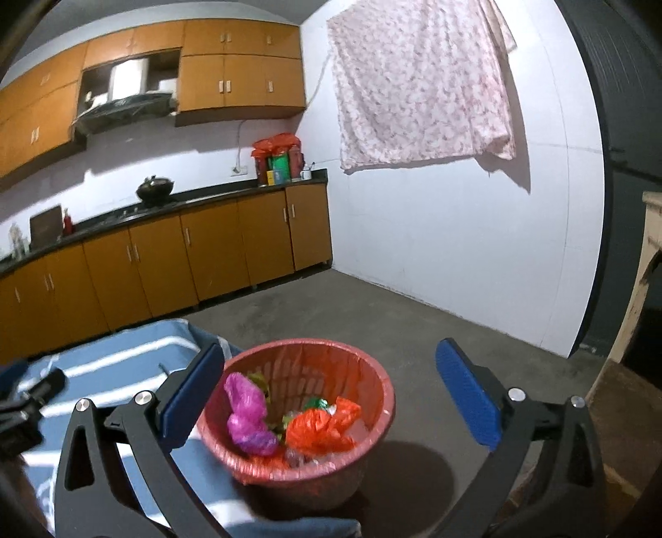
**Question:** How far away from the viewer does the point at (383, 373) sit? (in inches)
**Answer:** Approximately 13.8 in.

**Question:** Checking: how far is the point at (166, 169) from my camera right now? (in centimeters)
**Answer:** Approximately 173.1 cm.

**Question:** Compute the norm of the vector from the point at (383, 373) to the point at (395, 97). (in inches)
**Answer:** Approximately 58.1 in.

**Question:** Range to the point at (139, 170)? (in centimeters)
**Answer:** Approximately 158.9 cm.

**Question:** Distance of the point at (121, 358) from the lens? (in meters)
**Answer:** Approximately 0.381 m.

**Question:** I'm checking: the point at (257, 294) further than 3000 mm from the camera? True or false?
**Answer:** False.

